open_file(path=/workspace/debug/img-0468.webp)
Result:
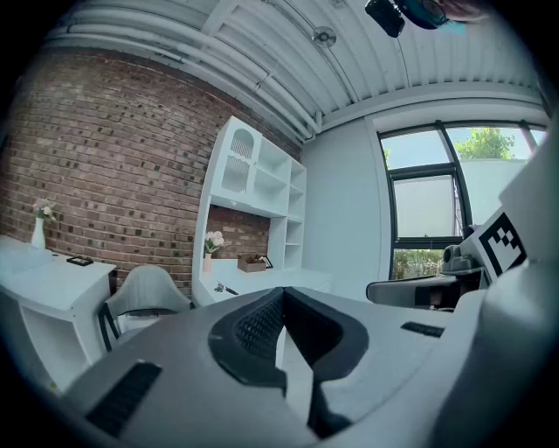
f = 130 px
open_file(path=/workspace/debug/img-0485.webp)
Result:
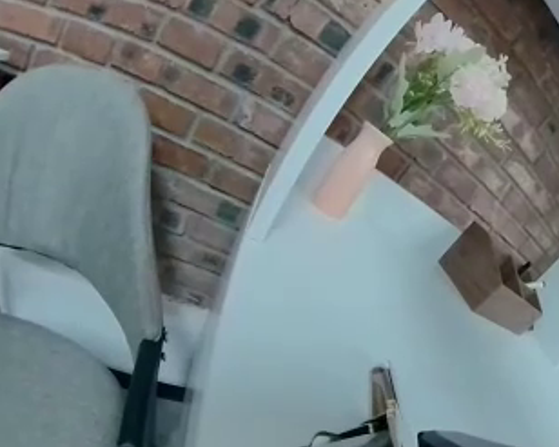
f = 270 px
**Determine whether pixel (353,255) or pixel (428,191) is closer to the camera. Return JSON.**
{"result": "pixel (353,255)"}

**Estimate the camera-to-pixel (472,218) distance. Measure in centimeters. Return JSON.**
{"result_cm": 53.5}

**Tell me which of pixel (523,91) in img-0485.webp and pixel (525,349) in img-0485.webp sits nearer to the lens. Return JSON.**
{"result": "pixel (525,349) in img-0485.webp"}

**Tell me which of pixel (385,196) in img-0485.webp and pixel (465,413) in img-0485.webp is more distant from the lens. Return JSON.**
{"result": "pixel (385,196) in img-0485.webp"}

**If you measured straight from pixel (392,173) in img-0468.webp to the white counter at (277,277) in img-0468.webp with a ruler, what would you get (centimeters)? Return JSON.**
{"result_cm": 172.9}

